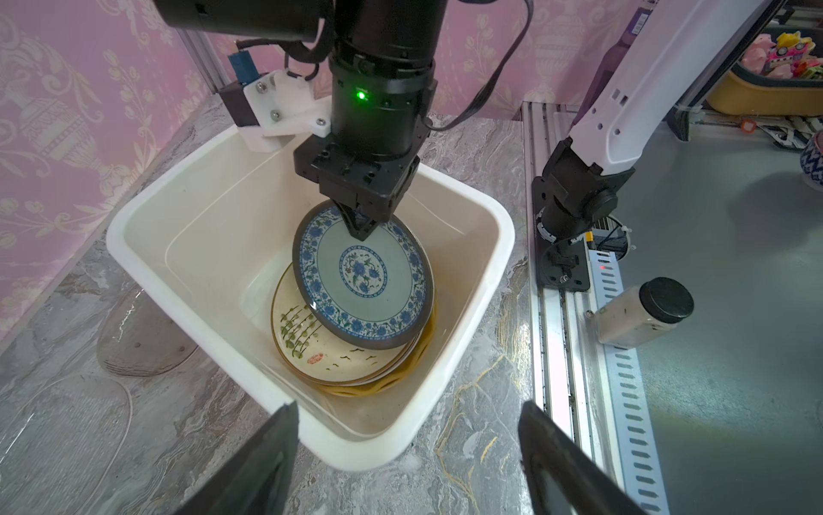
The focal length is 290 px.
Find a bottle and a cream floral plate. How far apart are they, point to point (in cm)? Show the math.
Bottle: at (653, 306), depth ≈ 29.0 cm
Cream floral plate: at (327, 360), depth ≈ 32.0 cm
Gap across the image ≈ 34.2 cm
Depth gap = 32.0 - 29.0 = 3.0 cm
Total distance = √(gap across the image² + depth gap²) = √(34.2² + 3.0²) = 34.3 cm
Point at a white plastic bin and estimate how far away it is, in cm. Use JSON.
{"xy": [201, 237], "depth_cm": 33.9}
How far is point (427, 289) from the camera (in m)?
0.302
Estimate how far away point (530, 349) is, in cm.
37.6
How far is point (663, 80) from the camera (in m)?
0.247
